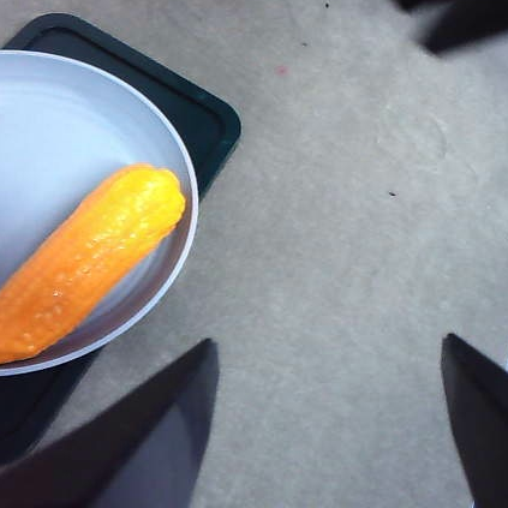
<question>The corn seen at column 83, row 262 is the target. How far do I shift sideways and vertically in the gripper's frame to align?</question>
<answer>Move 13.4 centimeters to the left and 5.4 centimeters down.</answer>
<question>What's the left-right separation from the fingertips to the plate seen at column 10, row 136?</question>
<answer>It's 20.6 centimeters to the left.</answer>
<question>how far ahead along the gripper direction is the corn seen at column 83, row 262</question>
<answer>It's 16.4 centimeters.</answer>
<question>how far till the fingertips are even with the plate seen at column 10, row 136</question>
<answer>It's 24.3 centimeters.</answer>
